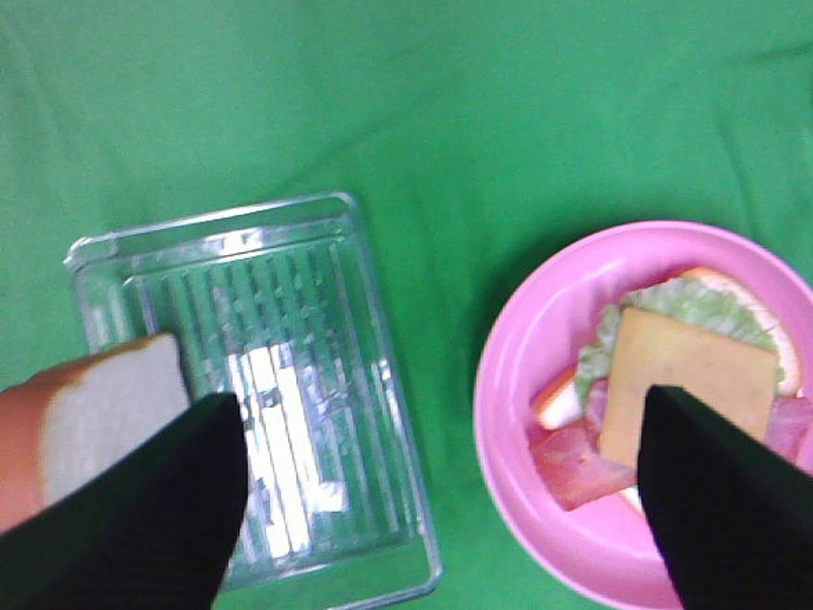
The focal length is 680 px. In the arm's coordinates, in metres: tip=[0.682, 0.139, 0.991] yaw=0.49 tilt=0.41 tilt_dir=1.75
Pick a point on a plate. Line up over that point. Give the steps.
Plate: at (599, 548)
Where the gripper would land: (368, 327)
Error right in the image ≈ 0.127 m
Error up in the image ≈ -0.117 m
Image right, in the arm's axes = (cos(yaw), sin(yaw)) = (cos(0.49), sin(0.49)) = (0.882, 0.471)
Image up, in the arm's axes = (-sin(yaw), cos(yaw)) = (-0.471, 0.882)
Move = error right × image right + error up × image up = 0.127 × (0.882, 0.471) + (-0.117) × (-0.471, 0.882) = (0.167, -0.043) m
Target = tip + move = (0.682, 0.139) + (0.167, -0.043) = (0.849, 0.096) m
Length of the move = √(0.167² + (-0.043)²) = 0.172 m
Lined up before moving (within 0.02 m)? 0.172 ≥ 0.02, so no
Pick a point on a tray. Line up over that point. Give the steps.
Tray: at (263, 289)
Where the gripper would land: (368, 327)
Error right in the image ≈ -0.056 m
Error up in the image ≈ 0.020 m
Image right, in the arm's axes = (cos(yaw), sin(yaw)) = (cos(0.49), sin(0.49)) = (0.882, 0.471)
Image up, in the arm's axes = (-sin(yaw), cos(yaw)) = (-0.471, 0.882)
Move = error right × image right + error up × image up = -0.056 × (0.882, 0.471) + 0.020 × (-0.471, 0.882) = (-0.059, -0.009) m
Target = tip + move = (0.682, 0.139) + (-0.059, -0.009) = (0.623, 0.130) m
Length of the move = √((-0.059)² + (-0.009)²) = 0.060 m
Lined up before moving (within 0.02 m)? 0.060 ≥ 0.02, so no
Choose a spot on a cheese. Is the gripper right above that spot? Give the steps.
Cheese: at (727, 372)
Where the gripper would land: (368, 327)
Error right in the image ≈ 0.187 m
Error up in the image ≈ -0.019 m
Image right, in the arm's axes = (cos(yaw), sin(yaw)) = (cos(0.49), sin(0.49)) = (0.882, 0.471)
Image up, in the arm's axes = (-sin(yaw), cos(yaw)) = (-0.471, 0.882)
Move = error right × image right + error up × image up = 0.187 × (0.882, 0.471) + (-0.019) × (-0.471, 0.882) = (0.174, 0.071) m
Target = tip + move = (0.682, 0.139) + (0.174, 0.071) = (0.856, 0.210) m
Length of the move = √(0.174² + 0.071²) = 0.188 m
Lined up (within 0.02 m)? 0.188 ≥ 0.02, so no
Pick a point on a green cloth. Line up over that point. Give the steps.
Green cloth: at (506, 107)
Where the gripper would land: (368, 327)
Error right in the image ≈ 0.076 m
Error up in the image ≈ 0.125 m
Image right, in the arm's axes = (cos(yaw), sin(yaw)) = (cos(0.49), sin(0.49)) = (0.882, 0.471)
Image up, in the arm's axes = (-sin(yaw), cos(yaw)) = (-0.471, 0.882)
Move = error right × image right + error up × image up = 0.076 × (0.882, 0.471) + 0.125 × (-0.471, 0.882) = (0.008, 0.146) m
Target = tip + move = (0.682, 0.139) + (0.008, 0.146) = (0.690, 0.285) m
Length of the move = √(0.008² + 0.146²) = 0.146 m
Lined up before moving (within 0.02 m)? 0.146 ≥ 0.02, so no
